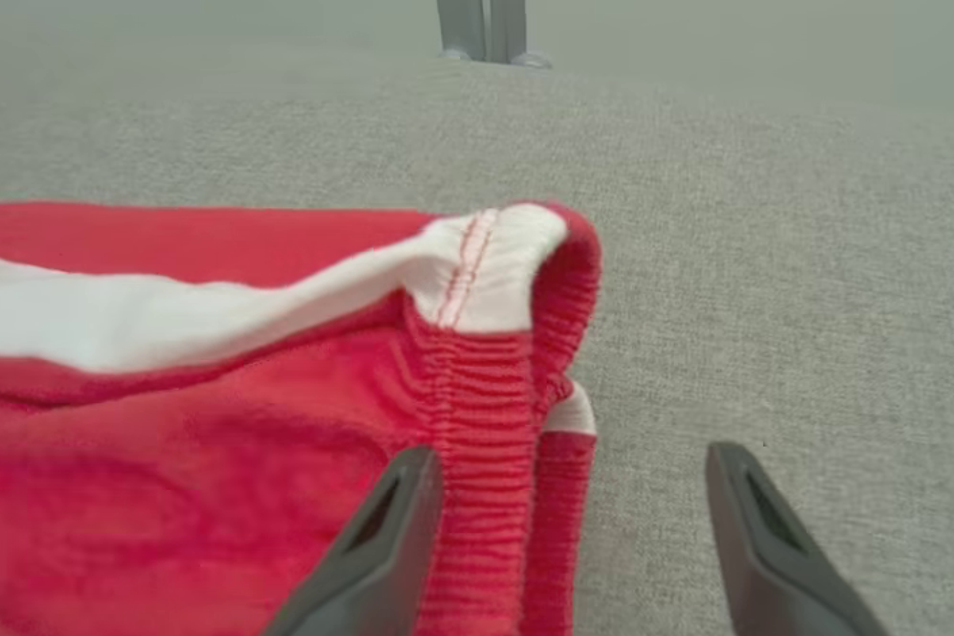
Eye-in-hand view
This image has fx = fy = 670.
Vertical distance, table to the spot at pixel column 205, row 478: 3 cm
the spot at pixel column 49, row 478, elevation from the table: 2 cm
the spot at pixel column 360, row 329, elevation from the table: 5 cm
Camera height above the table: 13 cm
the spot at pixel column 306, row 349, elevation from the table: 4 cm
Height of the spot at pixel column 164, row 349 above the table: 4 cm
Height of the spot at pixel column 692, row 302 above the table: 0 cm
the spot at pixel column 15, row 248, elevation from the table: 3 cm
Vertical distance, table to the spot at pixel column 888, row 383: 0 cm
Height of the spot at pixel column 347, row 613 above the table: 6 cm
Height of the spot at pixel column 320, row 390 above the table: 4 cm
